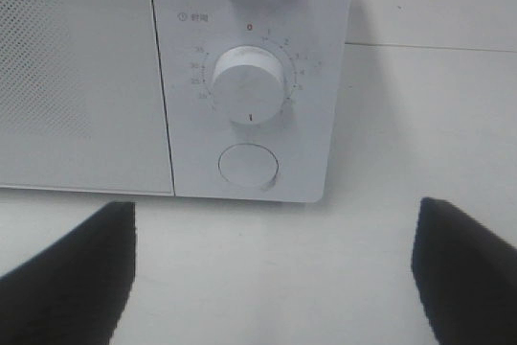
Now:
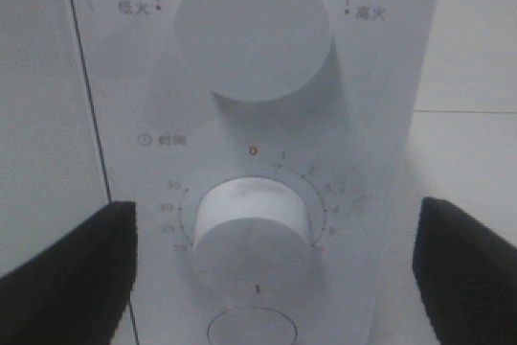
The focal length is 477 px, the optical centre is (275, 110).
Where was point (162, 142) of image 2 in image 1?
[193, 18]
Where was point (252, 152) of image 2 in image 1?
[249, 28]
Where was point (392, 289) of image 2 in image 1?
[356, 165]
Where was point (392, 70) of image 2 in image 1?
out of view
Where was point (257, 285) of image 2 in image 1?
[250, 114]
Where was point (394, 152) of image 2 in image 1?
[340, 31]
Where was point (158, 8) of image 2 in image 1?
out of view
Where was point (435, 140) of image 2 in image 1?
[411, 69]
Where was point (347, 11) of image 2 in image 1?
out of view
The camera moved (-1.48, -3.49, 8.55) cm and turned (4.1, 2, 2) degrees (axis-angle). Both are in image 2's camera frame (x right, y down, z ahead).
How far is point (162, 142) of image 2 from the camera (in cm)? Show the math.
Match in image 1: (193, 18)
Lens distortion: small
Without the rotation = (193, 18) rotated by (-4.1, -2, -2) degrees = (174, 56)
Parallax in y = 56 - 142 = -86 px
Pixels from centre = 56 - 110 = -54 px
Depth = (focal length · move down - pixels from centre · move ahead) / parallax = (477 · (-3.49) - (-54) · 8.55) / (-86) = (-1664.73 - (-461.7)) / (-86) = -1203.03 / (-86) = 14.0 cm
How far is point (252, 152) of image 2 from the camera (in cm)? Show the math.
Match in image 1: (249, 28)
Lens distortion: small
Without the rotation = (249, 28) rotated by (-4.1, -2, -2) degrees = (230, 64)
Parallax in y = 64 - 152 = -88 px
Pixels from centre = 64 - 110 = -46 px
Depth = (focal length · move down - pixels from centre · move ahead) / parallax = (477 · (-3.49) - (-46) · 8.55) / (-88) = (-1664.73 - (-393.3)) / (-88) = -1271.43 / (-88) = 14.4 cm
